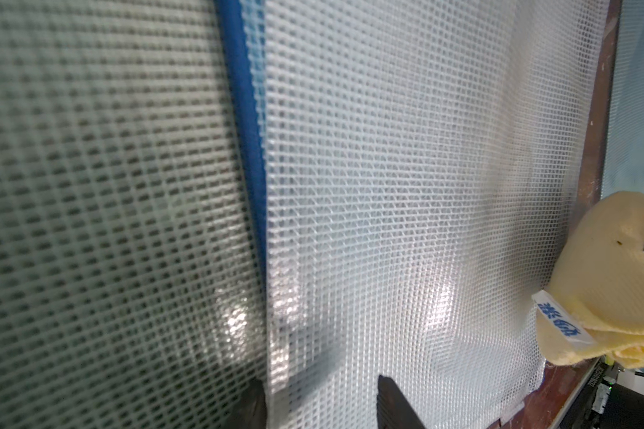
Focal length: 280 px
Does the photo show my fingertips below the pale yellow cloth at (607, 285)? yes
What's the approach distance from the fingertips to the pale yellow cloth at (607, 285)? 6.8cm
